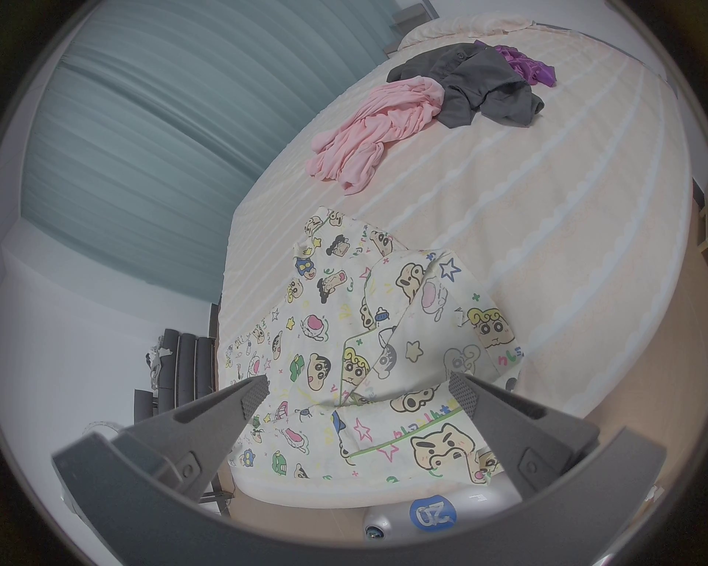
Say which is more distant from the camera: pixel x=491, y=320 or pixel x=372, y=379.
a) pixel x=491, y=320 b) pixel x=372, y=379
b
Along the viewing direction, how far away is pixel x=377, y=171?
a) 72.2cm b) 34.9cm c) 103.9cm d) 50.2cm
b
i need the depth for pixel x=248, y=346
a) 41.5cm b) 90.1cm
a
